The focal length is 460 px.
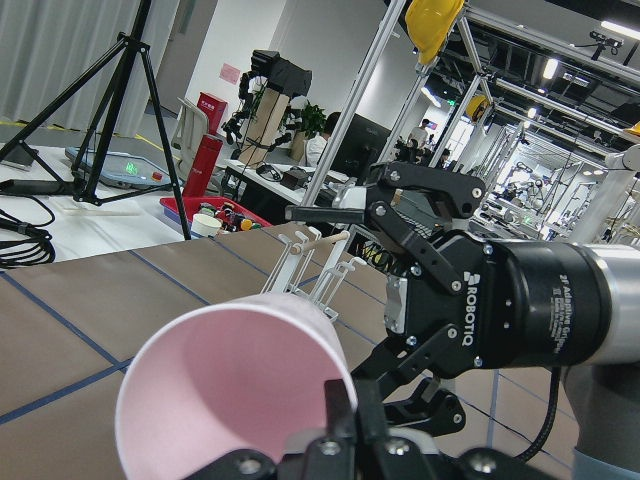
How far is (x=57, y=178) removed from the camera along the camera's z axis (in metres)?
1.009

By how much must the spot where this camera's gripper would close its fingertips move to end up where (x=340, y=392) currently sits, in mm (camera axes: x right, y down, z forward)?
(-7, -10, -13)

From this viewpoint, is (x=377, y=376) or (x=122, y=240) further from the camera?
(x=122, y=240)

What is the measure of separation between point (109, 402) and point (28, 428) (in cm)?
8.7

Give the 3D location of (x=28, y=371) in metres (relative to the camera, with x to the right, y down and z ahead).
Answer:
(-0.330, 0.145, 0.519)

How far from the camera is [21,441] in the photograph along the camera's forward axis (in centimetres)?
44.1

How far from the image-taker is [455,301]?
25.3 centimetres

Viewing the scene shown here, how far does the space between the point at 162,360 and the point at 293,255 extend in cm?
58.5

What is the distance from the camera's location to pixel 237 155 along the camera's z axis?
2336 mm

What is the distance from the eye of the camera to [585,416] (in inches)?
11.81

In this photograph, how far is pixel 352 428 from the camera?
0.414 ft

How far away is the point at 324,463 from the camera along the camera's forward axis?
0.352ft

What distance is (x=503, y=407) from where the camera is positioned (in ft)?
3.126

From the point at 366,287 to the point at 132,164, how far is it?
84.7 cm

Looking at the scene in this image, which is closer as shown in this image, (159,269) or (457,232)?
(457,232)

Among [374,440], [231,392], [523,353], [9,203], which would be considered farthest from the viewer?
[9,203]

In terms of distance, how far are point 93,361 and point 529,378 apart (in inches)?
39.84

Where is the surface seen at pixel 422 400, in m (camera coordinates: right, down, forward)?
(0.057, 0.090, 0.262)

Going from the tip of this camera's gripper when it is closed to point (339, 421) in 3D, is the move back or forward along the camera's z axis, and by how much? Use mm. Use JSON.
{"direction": "back", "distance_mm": 31}

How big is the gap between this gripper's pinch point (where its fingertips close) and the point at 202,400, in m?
0.073

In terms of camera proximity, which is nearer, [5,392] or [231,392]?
[231,392]

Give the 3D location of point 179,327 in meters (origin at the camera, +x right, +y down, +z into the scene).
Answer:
(-0.052, 0.031, 0.169)

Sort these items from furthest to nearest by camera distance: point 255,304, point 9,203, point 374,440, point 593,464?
point 9,203 > point 593,464 > point 255,304 > point 374,440

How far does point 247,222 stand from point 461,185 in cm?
123.1

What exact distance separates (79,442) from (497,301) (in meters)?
0.437

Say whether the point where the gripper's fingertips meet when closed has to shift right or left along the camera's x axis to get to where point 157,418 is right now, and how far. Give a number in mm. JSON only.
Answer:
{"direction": "left", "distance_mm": 72}

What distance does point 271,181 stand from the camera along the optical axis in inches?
90.54
